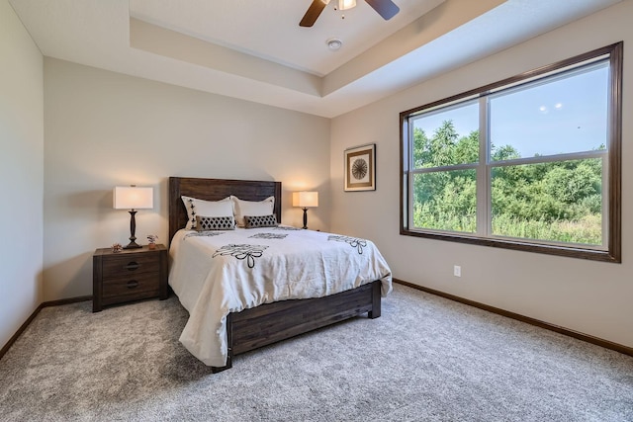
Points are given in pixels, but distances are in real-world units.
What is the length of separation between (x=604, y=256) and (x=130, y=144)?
476 centimetres

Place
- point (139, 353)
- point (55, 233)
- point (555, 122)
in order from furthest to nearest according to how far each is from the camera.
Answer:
point (55, 233)
point (555, 122)
point (139, 353)

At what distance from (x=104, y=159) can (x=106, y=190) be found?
35 cm

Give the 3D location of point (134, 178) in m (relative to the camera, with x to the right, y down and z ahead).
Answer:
(-2.21, -0.40, 3.37)

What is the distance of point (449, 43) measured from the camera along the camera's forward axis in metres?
2.62

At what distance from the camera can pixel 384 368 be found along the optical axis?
72.8 inches

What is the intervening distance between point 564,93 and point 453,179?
1.21 metres

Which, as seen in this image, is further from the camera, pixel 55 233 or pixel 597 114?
pixel 55 233

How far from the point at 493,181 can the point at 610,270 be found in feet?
3.83

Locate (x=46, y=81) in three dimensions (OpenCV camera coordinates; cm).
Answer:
(-283, -136, 292)

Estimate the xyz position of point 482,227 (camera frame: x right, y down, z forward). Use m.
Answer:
(1.78, 0.18, 2.99)

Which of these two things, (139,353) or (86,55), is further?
(86,55)

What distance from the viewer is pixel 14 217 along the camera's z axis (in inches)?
87.3

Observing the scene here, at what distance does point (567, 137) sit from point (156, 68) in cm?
417

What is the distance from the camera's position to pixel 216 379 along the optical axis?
1727 mm

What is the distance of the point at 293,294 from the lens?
2125mm

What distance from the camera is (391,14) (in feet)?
7.23

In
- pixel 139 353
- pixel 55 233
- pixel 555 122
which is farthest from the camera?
pixel 55 233

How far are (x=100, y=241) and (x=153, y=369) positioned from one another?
2095 mm

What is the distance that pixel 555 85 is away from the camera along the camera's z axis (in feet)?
8.15

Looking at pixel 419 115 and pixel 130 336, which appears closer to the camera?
pixel 130 336

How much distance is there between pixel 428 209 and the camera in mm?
3586

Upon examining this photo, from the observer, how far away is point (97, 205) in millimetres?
3168
